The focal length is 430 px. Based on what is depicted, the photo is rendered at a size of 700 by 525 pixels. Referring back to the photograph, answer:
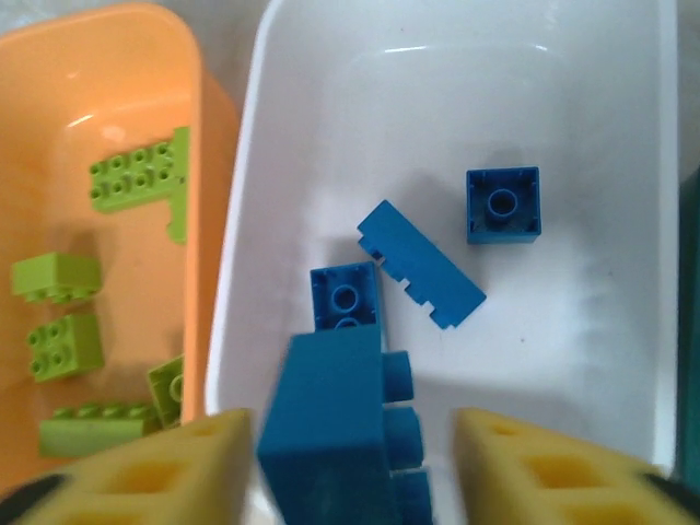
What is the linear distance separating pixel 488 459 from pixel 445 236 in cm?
15.8

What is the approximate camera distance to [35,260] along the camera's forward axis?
0.246m

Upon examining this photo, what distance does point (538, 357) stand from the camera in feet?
0.658

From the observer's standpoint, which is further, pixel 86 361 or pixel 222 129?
pixel 86 361

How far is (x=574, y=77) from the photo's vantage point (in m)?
0.200

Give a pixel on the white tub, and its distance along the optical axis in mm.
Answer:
(613, 131), 180 mm

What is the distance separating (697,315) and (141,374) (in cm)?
27.8

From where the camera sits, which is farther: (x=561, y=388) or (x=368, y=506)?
(x=561, y=388)

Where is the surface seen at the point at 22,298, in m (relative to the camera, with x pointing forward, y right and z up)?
(0.262, -0.202, -0.019)

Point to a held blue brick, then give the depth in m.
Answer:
(328,427), 0.080 m

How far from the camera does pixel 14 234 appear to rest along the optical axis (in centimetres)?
26.2

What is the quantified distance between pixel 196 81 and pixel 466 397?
0.195 m

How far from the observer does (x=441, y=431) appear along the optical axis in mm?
207

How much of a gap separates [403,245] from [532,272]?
0.221 ft

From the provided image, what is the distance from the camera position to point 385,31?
8.34 inches

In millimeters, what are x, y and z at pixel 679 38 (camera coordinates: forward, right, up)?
(204, 158, 109)

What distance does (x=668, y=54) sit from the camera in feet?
0.491

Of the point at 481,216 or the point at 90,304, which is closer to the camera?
the point at 481,216

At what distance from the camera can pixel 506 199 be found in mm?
197
